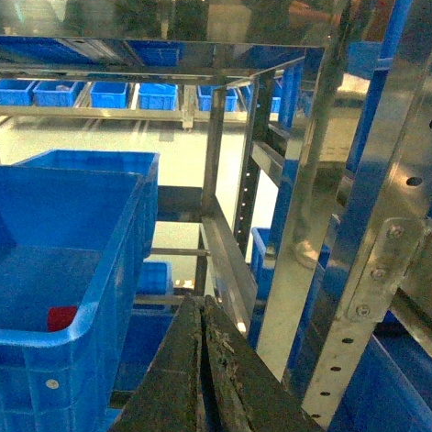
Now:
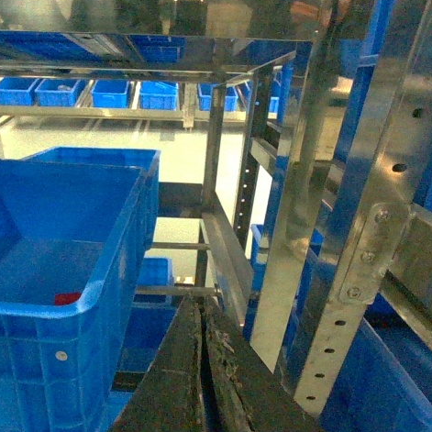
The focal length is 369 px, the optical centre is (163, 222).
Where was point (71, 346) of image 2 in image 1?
[62, 374]
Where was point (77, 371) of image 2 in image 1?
[70, 399]
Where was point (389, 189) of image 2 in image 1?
[402, 203]
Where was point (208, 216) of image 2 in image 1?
[208, 220]
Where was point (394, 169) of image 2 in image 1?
[409, 182]
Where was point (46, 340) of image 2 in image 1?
[35, 369]
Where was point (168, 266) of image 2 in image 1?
[167, 271]
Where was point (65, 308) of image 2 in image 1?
[56, 335]
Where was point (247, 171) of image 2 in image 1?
[247, 174]
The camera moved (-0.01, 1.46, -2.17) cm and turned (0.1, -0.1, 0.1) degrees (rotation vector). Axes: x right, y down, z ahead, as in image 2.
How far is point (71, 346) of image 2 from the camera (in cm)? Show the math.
Same point in image 1: (62, 374)
Lens distortion: small
With the camera's turn undone = (62, 374) rotated by (-0.1, 0.1, -0.1) degrees = (63, 375)
Parallax in y = 375 - 346 = 29 px
Pixels from centre = 375 - 222 = 153 px
Depth = (focal length × move down - pixels from centre × move ahead) / parallax = (369 × 1.46 - 153 × (-2.17)) / 29 = (538.74 - (-332.01)) / 29 = 870.75 / 29 = 30.0 cm
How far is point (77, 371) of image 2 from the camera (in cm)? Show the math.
Same point in image 1: (70, 399)
Lens distortion: small
With the camera's turn undone = (70, 399) rotated by (-0.1, 0.1, -0.1) degrees = (71, 400)
Parallax in y = 400 - 371 = 29 px
Pixels from centre = 400 - 222 = 178 px
Depth = (focal length × move down - pixels from centre × move ahead) / parallax = (369 × 1.46 - 178 × (-2.17)) / 29 = (538.74 - (-386.26)) / 29 = 925 / 29 = 31.9 cm
